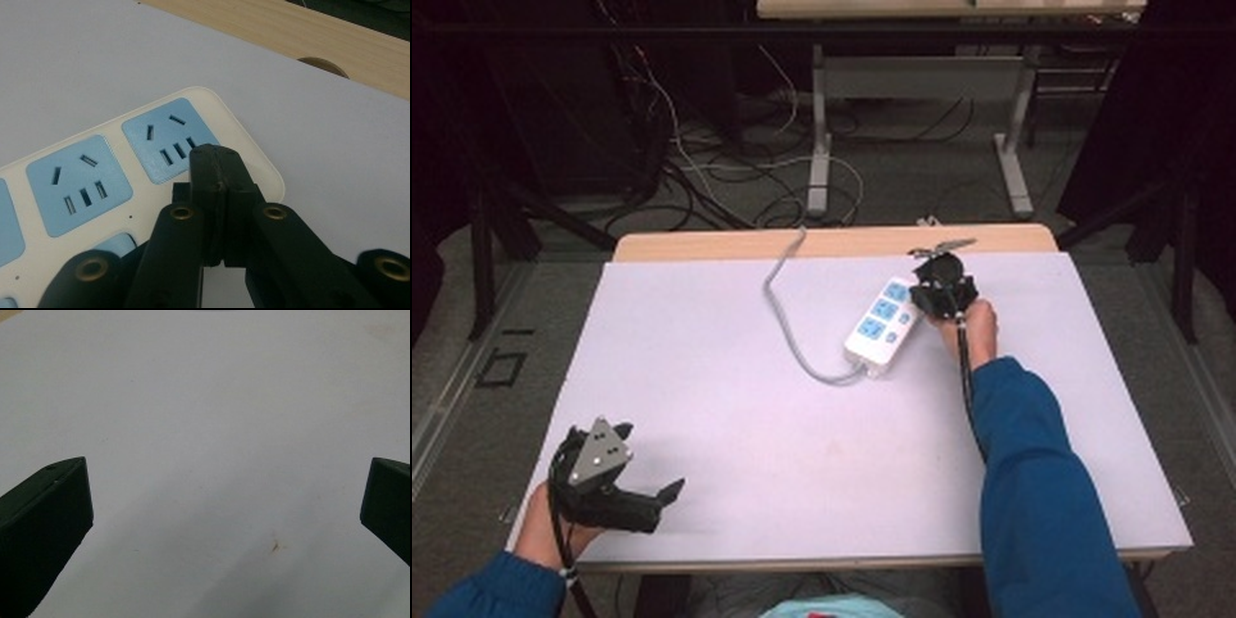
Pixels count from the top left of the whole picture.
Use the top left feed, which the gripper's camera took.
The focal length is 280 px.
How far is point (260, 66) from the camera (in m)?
0.185
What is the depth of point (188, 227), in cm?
6.7
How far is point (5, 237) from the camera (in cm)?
9.9
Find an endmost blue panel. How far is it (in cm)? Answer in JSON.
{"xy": [168, 140], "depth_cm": 12.0}
